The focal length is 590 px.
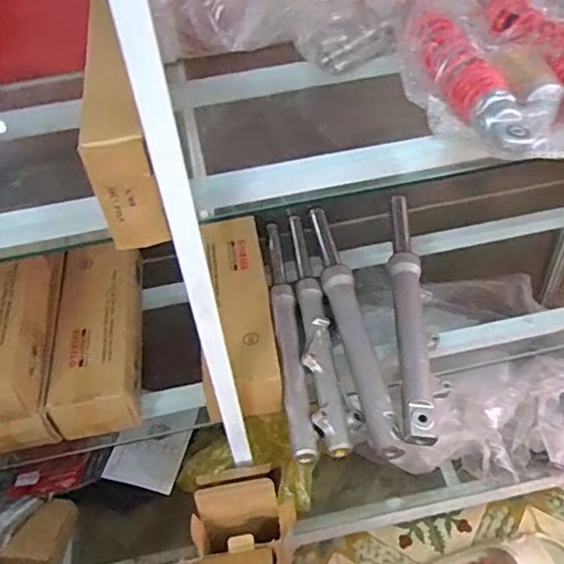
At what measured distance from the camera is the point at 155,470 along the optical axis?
117.5 centimetres

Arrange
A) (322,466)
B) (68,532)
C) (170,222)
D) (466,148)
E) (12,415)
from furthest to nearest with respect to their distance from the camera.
(322,466) > (68,532) > (12,415) > (466,148) > (170,222)

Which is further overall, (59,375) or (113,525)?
(113,525)

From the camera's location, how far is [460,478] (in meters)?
1.120

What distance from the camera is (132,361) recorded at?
82.6cm

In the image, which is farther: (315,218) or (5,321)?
(315,218)

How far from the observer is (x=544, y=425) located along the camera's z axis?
0.964 metres

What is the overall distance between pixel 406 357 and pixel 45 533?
72.0 centimetres

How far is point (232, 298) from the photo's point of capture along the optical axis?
33.98 inches

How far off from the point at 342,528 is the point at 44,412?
0.634 meters

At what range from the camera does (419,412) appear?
30.12 inches

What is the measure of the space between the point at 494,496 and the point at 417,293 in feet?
1.773

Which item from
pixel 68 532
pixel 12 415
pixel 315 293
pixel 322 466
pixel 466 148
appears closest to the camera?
pixel 466 148

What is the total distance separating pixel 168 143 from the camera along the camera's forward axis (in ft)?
1.576

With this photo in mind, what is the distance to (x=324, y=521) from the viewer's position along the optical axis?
113.3 cm

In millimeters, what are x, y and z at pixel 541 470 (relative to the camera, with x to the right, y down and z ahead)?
(491, 358, 1114)

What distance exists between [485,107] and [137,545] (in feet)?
3.738

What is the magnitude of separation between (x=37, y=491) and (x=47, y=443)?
0.317 meters

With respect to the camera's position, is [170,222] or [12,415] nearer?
[170,222]

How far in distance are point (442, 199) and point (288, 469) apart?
0.571 meters

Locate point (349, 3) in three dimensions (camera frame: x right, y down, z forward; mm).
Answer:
(84, -346, 731)

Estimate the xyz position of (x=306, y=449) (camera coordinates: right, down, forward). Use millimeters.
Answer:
(31, 212, 741)

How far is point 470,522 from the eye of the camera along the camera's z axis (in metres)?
1.158
